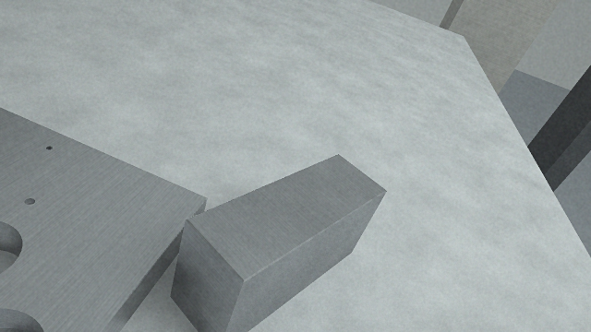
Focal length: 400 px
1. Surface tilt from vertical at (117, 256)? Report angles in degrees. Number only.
90
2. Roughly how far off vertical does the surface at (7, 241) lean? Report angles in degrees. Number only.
0
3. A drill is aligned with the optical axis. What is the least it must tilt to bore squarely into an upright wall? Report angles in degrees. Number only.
34
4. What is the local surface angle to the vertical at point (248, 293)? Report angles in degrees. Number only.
0
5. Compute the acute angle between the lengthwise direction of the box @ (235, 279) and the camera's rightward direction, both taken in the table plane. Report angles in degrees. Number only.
47
